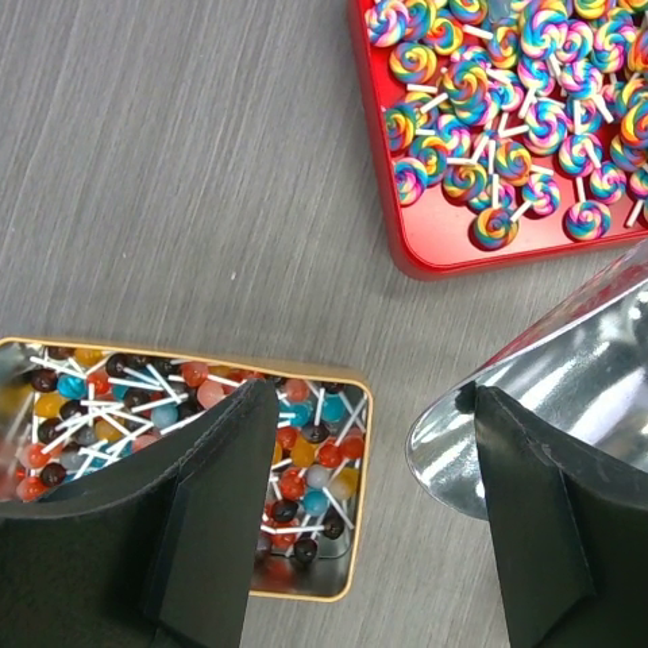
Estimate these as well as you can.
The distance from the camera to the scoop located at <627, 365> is 6.3 inches.
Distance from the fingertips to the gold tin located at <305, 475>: 6.8 inches.
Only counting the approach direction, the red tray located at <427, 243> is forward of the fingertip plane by 6.1 inches.
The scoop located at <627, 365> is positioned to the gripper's right.
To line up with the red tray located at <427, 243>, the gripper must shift right.
